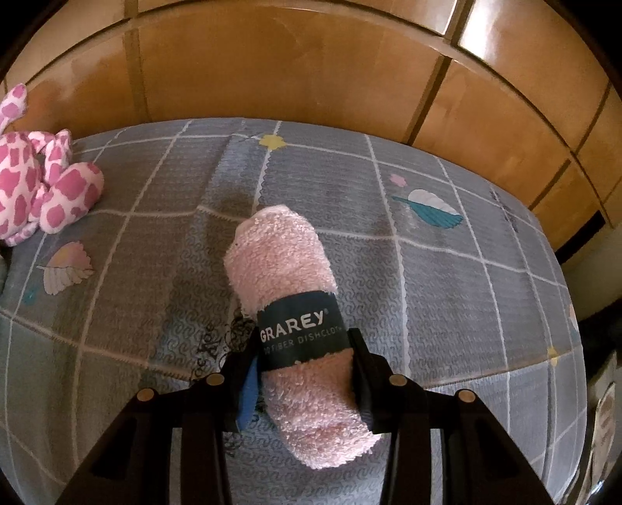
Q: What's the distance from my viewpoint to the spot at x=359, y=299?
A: approx. 14cm
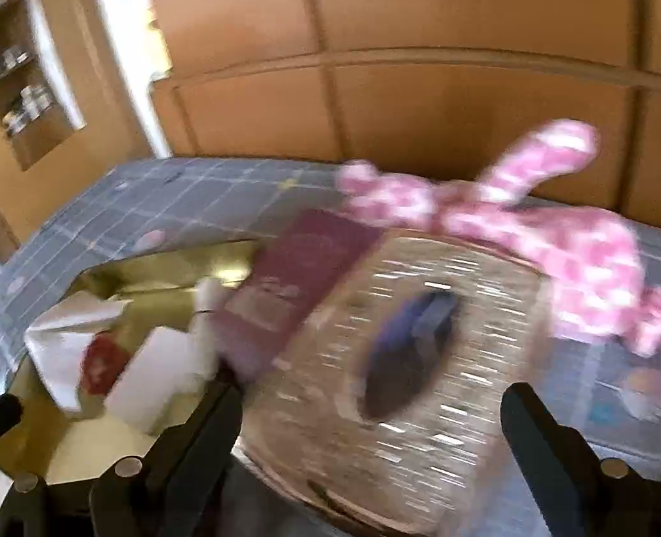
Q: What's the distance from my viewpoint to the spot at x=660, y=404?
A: approx. 20cm
